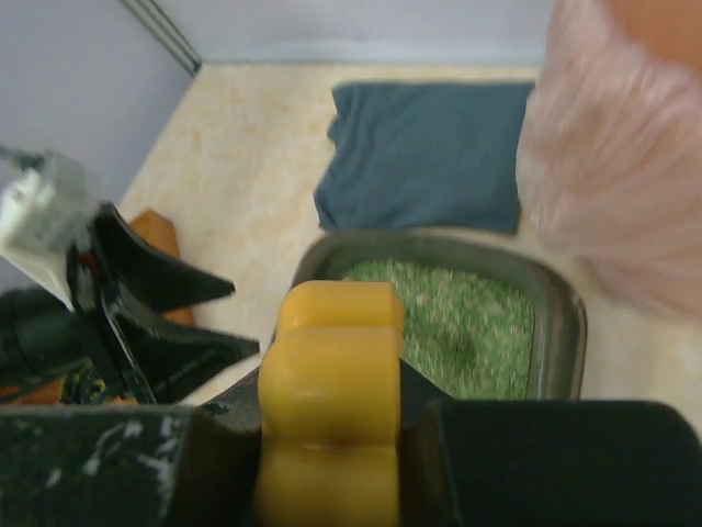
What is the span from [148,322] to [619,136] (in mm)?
261

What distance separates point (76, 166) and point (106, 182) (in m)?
0.627

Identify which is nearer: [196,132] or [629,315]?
[629,315]

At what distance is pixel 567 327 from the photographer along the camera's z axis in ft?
1.035

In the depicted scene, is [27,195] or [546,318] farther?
[546,318]

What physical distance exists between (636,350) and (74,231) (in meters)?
0.416

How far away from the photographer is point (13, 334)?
0.246 metres

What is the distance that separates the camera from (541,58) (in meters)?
0.511

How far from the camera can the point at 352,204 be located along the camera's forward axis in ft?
1.645

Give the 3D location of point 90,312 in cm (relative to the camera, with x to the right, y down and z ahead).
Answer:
(-14.8, 2.6, 24.1)

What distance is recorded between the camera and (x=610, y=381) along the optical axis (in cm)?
35.4

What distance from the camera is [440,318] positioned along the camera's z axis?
1.370 feet

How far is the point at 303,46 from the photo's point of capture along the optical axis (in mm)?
691

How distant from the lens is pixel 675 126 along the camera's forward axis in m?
0.167

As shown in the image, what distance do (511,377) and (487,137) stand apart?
253 millimetres

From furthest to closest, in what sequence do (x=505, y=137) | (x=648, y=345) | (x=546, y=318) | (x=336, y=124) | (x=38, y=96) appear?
1. (x=38, y=96)
2. (x=336, y=124)
3. (x=505, y=137)
4. (x=648, y=345)
5. (x=546, y=318)

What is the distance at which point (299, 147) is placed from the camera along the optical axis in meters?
0.612

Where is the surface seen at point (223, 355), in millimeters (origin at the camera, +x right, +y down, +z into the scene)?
(-90, 62, 302)

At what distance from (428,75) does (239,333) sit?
1.368 feet

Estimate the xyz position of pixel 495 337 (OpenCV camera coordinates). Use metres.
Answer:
(0.130, 0.063, 0.386)

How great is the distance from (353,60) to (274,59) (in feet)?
0.524

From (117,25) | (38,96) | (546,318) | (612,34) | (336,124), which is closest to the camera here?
(612,34)

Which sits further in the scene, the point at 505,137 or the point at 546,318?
the point at 505,137
